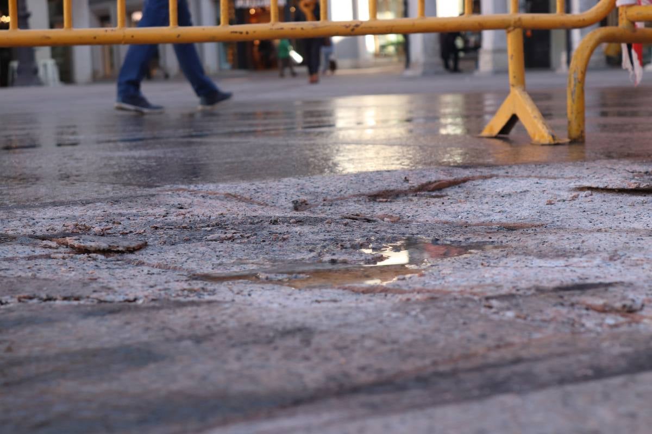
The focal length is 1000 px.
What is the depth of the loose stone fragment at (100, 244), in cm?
207.8
